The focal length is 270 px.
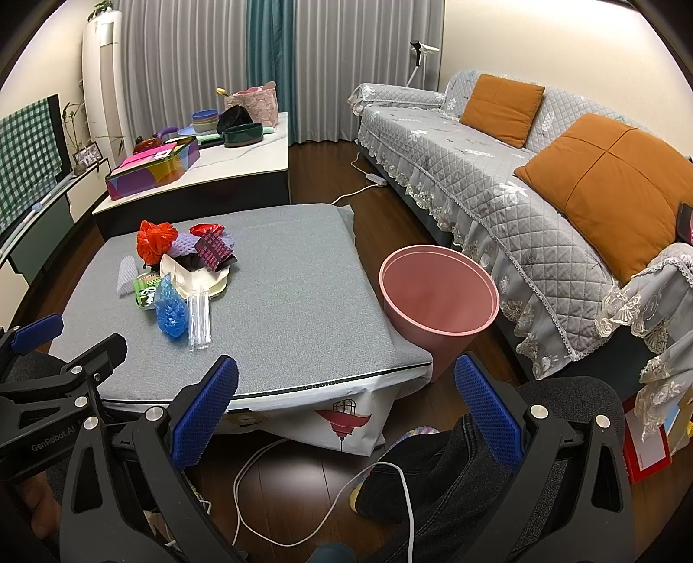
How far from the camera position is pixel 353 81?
1818 millimetres

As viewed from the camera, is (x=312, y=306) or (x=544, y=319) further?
(x=544, y=319)

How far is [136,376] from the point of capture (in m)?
0.286

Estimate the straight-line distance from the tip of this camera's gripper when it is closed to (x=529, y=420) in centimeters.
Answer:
8.9

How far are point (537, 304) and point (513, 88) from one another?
1229 mm

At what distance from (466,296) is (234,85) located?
2337mm

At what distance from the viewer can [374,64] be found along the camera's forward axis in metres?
1.726

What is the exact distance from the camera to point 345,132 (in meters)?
2.174

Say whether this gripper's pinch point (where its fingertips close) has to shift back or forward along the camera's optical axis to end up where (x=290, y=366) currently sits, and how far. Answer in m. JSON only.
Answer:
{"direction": "forward", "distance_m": 0.199}

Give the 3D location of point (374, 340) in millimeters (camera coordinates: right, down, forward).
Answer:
(38, 77, 361)

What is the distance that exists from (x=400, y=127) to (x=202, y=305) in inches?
45.08

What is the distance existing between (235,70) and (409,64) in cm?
150.6

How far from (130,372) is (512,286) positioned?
0.804 meters

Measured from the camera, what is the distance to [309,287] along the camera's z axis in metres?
0.430

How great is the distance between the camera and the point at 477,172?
0.648m

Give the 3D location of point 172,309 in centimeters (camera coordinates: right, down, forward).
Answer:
(-24.7, 3.6, 31.8)

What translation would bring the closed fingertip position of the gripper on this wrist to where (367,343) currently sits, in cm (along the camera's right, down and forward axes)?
(2.7, 4.4, 22.7)

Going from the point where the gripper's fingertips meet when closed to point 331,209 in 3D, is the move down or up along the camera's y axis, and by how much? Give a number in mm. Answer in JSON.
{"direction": "up", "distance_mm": 216}

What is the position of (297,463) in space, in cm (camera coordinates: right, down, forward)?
(-10.6, 38.8, 47.6)

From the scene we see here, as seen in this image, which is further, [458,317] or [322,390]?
[458,317]

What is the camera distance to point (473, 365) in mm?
97

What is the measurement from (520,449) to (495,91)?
1.662m

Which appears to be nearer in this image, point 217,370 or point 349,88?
point 217,370

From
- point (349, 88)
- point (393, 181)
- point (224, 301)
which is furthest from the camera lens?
point (349, 88)

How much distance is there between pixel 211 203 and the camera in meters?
0.567

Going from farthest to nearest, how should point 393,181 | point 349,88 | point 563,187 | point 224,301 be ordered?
1. point 349,88
2. point 393,181
3. point 563,187
4. point 224,301

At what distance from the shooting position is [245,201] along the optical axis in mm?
589
